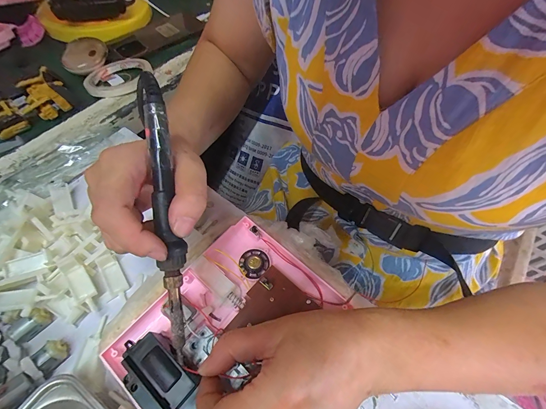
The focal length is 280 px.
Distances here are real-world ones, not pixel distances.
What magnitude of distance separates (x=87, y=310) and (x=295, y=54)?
30.0cm

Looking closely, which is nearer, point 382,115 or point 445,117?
point 445,117

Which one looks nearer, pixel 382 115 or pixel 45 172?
pixel 382 115

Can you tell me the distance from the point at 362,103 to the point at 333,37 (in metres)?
0.050

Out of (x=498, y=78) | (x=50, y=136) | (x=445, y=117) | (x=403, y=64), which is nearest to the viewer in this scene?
(x=498, y=78)

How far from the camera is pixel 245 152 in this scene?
0.893m

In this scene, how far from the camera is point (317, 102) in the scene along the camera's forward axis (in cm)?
22.5

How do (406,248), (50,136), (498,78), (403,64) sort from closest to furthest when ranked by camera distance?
1. (498,78)
2. (403,64)
3. (406,248)
4. (50,136)

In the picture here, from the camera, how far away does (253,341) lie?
18.4 centimetres

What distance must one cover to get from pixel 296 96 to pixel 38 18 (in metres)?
0.569

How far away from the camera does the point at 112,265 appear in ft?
0.932

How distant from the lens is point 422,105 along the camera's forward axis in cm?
17.5

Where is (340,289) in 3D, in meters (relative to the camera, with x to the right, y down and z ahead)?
(0.061, 0.077, 0.251)

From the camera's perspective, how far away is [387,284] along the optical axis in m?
0.358

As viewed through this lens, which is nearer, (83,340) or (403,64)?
(403,64)

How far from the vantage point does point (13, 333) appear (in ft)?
0.782

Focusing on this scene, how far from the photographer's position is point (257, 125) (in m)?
0.860

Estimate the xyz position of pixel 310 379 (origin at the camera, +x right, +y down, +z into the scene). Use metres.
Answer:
(0.021, 0.096, 0.151)

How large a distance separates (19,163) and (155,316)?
271 millimetres

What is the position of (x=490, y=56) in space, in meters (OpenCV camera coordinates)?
(0.115, -0.078, 0.146)

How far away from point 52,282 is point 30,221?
70 mm

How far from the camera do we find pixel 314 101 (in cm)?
22.7
